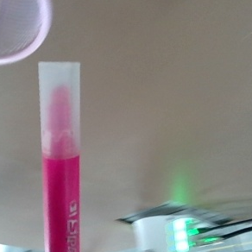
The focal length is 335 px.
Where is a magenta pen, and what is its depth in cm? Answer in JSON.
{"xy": [60, 224], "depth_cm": 13.3}
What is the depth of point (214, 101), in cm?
40.2
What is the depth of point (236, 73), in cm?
35.5
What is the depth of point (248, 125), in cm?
44.6
